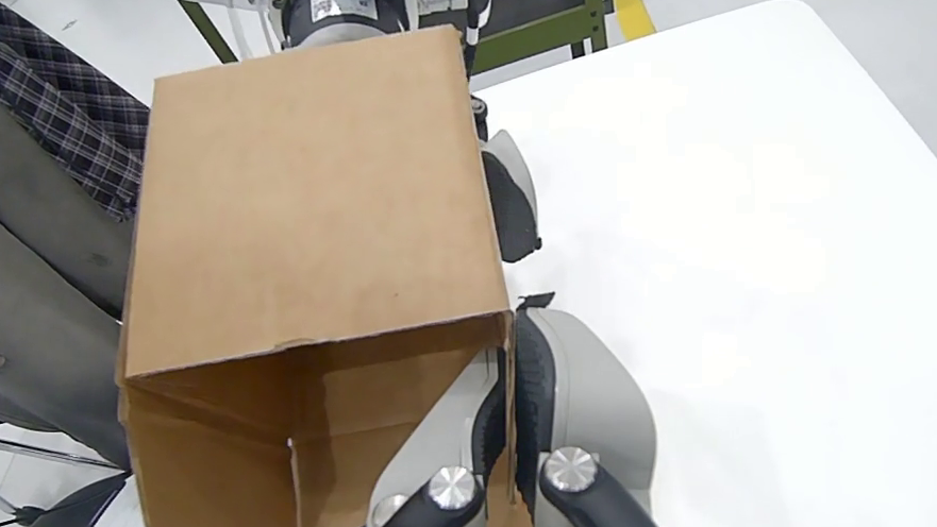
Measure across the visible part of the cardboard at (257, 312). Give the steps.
Real size: about 8.3 cm
Endpoints: (124, 337), (500, 267)
Size in the image = sqrt((500 - 124)^2 + (337 - 267)^2) = 382 px
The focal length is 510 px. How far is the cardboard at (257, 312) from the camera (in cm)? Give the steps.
Distance from the camera = focal length * real size / size in the image = 510 * 8.3 / 382 = 11.1 cm
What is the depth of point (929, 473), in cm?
25.5
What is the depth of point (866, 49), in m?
1.212
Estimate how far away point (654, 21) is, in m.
1.472
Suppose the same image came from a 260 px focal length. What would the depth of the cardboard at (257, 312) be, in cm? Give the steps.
Distance from the camera = focal length * real size / size in the image = 260 * 8.3 / 382 = 5.6 cm
